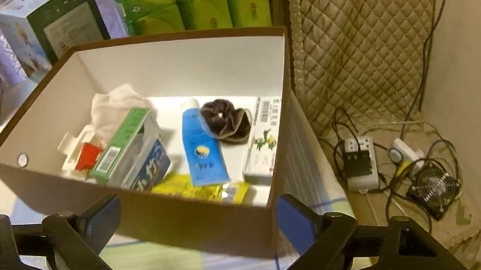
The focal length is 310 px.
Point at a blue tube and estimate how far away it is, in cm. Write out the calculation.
Location: (207, 168)
Edge pixels: (184, 148), (215, 139)
Span in the image = √((215 − 184)² + (148 − 139)²) = 32 px
Real span ≈ 4.2 cm
Distance from the camera = focal length × real span ÷ span in the image = 310 × 4.2 ÷ 32 = 40.7 cm
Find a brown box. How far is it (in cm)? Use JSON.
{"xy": [246, 62], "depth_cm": 41.0}
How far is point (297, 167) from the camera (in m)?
0.354
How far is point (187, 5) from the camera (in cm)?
45.7
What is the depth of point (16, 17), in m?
0.440
